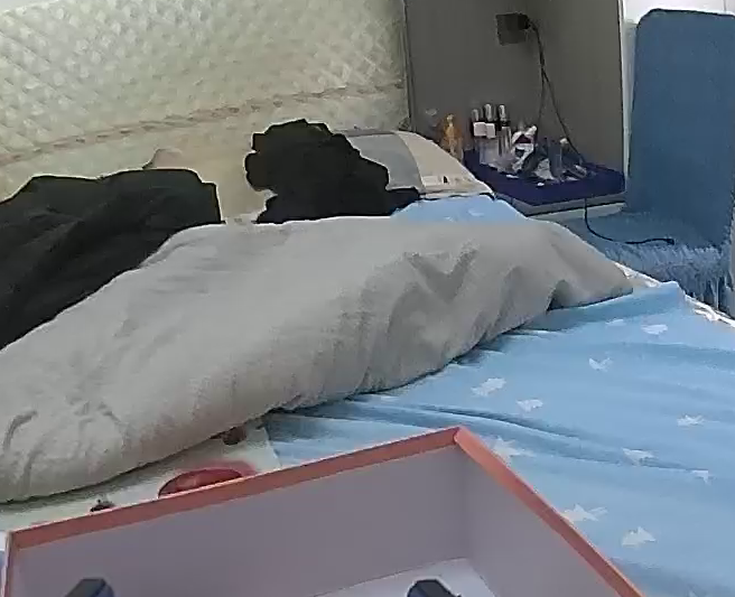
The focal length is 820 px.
Operator: Is the spot at pixel (x=434, y=224) out past 430 millimeters from the camera?
Robot: Yes.
Operator: What's the distance from my viewpoint to the spot at pixel (x=303, y=502)? No need to be exact. Tell me briefly.
Robot: About 578 millimeters.
Operator: What distance separates the spot at pixel (x=401, y=20) from the camera? No need to be exact. Answer in a sentence.
Robot: It's about 2206 millimeters away.
Operator: Is the spot at pixel (x=328, y=463) or is the spot at pixel (x=569, y=175) the farther one from the camera? Answer in a sentence.
Robot: The spot at pixel (x=569, y=175) sits farther back.
Operator: Measure the spot at pixel (x=303, y=502) to the spot at pixel (x=540, y=276), straight line. No need to be exact. Answer in a sentence.
Robot: The distance is about 537 millimeters.
